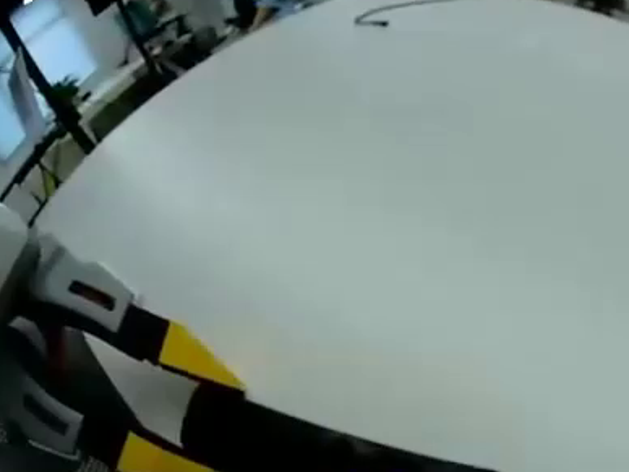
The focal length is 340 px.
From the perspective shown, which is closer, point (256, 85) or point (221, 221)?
point (221, 221)

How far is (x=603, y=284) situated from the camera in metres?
0.135

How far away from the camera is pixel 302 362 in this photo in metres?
0.166

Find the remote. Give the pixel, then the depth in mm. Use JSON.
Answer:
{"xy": [282, 446], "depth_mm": 127}

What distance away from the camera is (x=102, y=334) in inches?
4.77

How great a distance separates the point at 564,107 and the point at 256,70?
45.8cm

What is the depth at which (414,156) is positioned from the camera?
9.67 inches

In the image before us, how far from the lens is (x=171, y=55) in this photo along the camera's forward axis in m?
1.862

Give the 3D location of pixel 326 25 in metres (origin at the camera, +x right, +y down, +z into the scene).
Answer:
(0.004, -0.468, 0.652)

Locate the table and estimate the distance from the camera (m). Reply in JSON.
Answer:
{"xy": [500, 190], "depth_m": 0.200}

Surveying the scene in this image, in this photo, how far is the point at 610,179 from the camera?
0.180 meters

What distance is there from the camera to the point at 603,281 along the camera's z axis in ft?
0.448

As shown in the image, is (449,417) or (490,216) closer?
(449,417)

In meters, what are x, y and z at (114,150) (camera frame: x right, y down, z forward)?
(-0.378, -0.181, 0.558)

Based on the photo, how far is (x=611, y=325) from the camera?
0.394ft

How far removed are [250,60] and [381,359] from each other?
0.627 metres

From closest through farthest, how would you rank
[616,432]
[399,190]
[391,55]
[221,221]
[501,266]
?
[616,432], [501,266], [399,190], [221,221], [391,55]

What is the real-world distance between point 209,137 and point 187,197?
11.3cm

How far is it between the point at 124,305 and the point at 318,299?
0.104 meters

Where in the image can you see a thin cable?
(383, 23)
